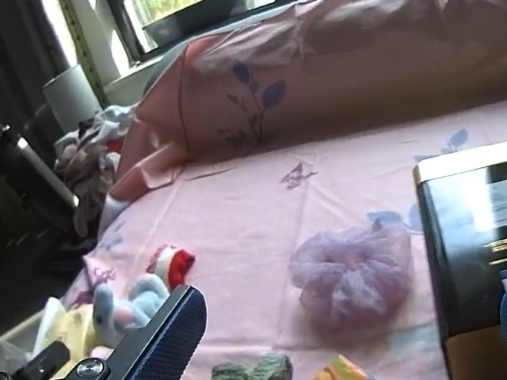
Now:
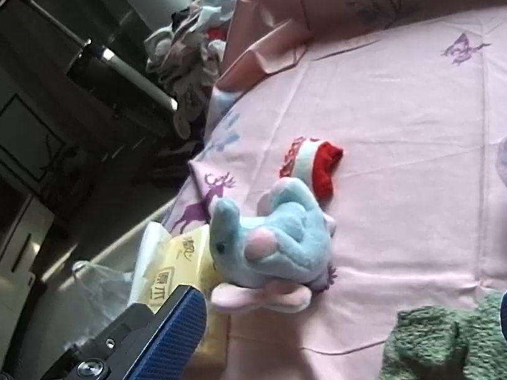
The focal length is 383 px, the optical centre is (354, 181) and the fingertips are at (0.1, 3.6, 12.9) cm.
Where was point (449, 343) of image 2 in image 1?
out of view
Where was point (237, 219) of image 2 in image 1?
[111, 300]
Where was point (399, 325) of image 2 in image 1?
[212, 376]
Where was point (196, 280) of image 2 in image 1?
[82, 344]
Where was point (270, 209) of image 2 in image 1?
[134, 295]
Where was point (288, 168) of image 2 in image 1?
[152, 267]
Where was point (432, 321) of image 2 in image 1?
[231, 373]
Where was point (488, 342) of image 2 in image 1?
out of view
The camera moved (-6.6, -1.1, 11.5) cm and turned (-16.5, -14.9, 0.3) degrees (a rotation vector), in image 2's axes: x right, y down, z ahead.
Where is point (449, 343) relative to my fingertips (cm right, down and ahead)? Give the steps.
Match in image 1: out of view, so can't triangulate
Estimated depth ~ 19.6 cm
Right of the camera ~ 5.4 cm
Down from the camera ~ 9.1 cm
From the fingertips = (right, down, depth) - fingertips = (5.4, 9.1, 19.6) - (0.1, 3.6, 12.9) = (5.3, 5.5, 6.7) cm
If I closed now, would that point be between the fingertips? no
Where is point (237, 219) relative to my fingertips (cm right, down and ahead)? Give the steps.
Match in image 1: (111, 300)
Lens distortion: too large to triangulate
Estimated depth ~ 28.3 cm
Right of the camera ~ -8.9 cm
Down from the camera ~ 2.9 cm
From the fingertips = (right, down, depth) - fingertips = (-8.9, 2.9, 28.3) - (0.1, 3.6, 12.9) = (-9.0, -0.7, 15.4) cm
If I closed now, would that point be between the fingertips? no
